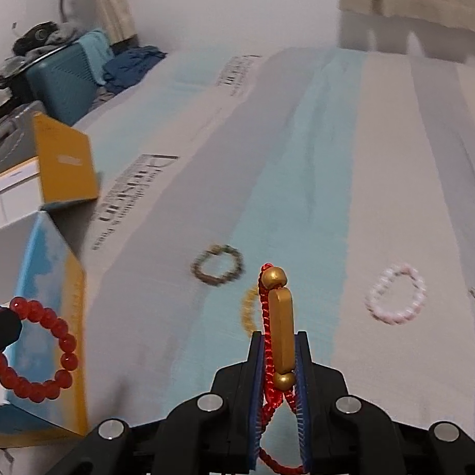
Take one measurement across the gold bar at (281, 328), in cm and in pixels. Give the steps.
True size ≈ 2.8 cm
Edges: (279, 288), (285, 372)
Size in pixels = √((285 − 279)² + (372 − 288)²) = 84 px
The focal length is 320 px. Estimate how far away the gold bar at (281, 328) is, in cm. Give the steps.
Depth = focal length × true size ÷ size in pixels = 320 × 2.8 ÷ 84 = 10.7 cm
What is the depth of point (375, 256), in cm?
36.5
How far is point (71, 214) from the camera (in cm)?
46.6
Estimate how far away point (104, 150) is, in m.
0.618
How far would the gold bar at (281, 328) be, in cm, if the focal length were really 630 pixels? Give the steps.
Depth = focal length × true size ÷ size in pixels = 630 × 2.8 ÷ 84 = 21.0 cm
